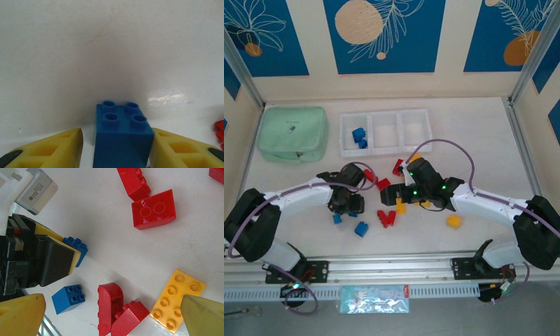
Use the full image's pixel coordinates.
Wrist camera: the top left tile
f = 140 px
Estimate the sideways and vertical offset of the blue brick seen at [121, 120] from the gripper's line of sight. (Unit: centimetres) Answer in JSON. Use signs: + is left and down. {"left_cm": -0.4, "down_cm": -1.8}
